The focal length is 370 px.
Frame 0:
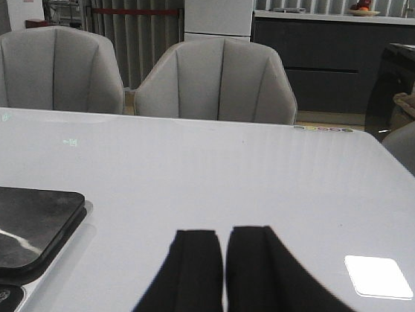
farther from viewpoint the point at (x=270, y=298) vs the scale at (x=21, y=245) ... the scale at (x=21, y=245)
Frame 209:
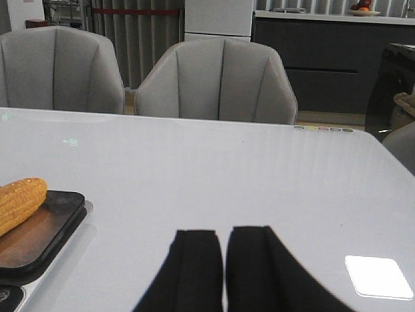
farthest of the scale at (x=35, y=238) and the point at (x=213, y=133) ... the point at (x=213, y=133)
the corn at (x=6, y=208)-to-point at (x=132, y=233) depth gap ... 8.5 centimeters
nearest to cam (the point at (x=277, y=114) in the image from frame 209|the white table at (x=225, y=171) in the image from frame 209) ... the white table at (x=225, y=171) in the image from frame 209
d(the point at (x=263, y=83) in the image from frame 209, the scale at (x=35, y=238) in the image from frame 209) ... 85.1 centimeters
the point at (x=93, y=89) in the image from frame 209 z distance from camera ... 112.4 centimeters
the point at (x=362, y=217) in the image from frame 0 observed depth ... 50.8 centimeters
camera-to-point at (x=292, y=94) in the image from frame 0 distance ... 103.4 centimeters
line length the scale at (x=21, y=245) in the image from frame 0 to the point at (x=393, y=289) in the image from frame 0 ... 37.7 centimeters
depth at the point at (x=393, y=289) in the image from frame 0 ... 38.0 centimeters
